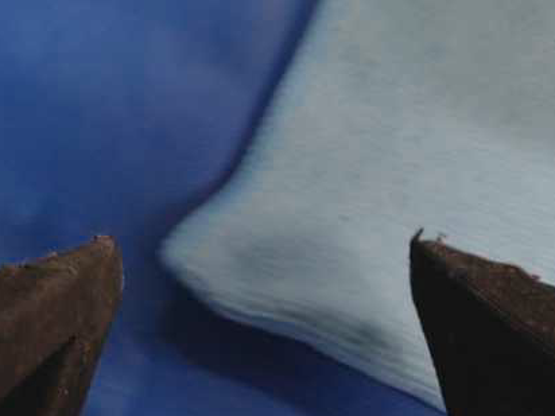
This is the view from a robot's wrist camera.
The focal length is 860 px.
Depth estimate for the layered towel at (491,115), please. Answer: 214 mm
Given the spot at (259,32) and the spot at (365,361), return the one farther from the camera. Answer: The spot at (259,32)
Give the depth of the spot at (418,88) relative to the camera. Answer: 216 mm
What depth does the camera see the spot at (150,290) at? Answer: 198 mm
